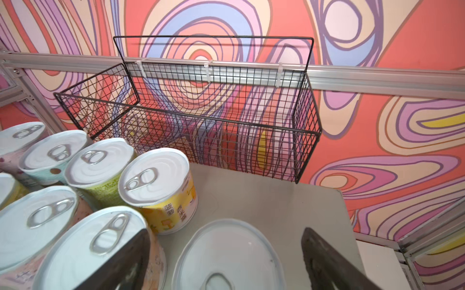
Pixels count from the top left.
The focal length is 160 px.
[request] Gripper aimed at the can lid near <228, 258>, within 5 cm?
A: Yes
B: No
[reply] A
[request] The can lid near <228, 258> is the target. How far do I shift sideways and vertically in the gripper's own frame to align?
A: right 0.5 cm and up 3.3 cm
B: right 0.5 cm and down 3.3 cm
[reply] B
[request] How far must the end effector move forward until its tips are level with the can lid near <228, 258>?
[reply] 0.8 cm.
